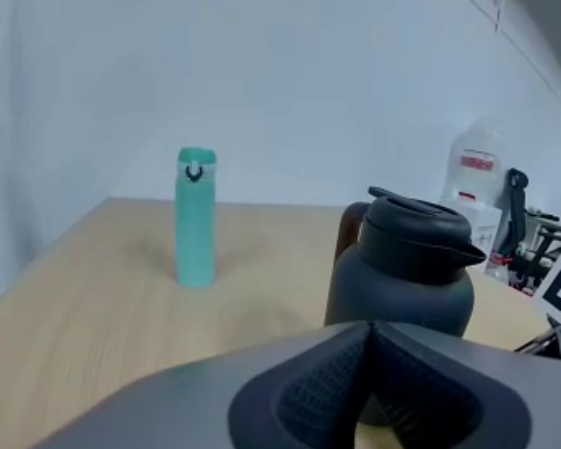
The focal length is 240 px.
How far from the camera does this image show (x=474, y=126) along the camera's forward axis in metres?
1.106

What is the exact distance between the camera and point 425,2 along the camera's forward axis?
2.853ft

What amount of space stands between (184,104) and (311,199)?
2.033 ft

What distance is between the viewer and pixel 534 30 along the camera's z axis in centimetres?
105.9

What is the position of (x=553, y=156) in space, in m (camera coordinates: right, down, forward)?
(3.194, -0.794, 1.689)

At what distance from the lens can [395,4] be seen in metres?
0.855

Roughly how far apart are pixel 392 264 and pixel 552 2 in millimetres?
3742

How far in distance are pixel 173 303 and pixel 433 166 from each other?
55.25 inches

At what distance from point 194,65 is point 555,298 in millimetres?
1078

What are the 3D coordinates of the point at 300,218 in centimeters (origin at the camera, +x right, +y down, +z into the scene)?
(6.7, -2.0, 88.4)

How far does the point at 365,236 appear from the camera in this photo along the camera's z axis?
0.196 m

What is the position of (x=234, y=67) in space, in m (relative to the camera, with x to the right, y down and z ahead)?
(-0.200, -0.563, 0.848)

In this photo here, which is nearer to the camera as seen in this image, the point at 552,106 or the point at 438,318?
the point at 438,318

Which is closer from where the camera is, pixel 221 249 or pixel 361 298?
pixel 361 298

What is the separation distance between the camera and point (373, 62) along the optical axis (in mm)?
945

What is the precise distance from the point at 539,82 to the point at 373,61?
2129 millimetres

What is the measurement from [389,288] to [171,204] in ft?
2.914

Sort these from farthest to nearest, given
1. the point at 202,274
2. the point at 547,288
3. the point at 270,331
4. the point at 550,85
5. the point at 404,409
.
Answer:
the point at 550,85, the point at 202,274, the point at 270,331, the point at 547,288, the point at 404,409

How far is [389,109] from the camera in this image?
1040 millimetres

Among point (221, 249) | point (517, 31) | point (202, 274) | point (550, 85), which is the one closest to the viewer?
point (202, 274)

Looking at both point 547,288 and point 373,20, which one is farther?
point 373,20

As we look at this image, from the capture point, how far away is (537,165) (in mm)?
1609

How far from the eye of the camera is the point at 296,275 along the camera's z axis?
51.1 centimetres
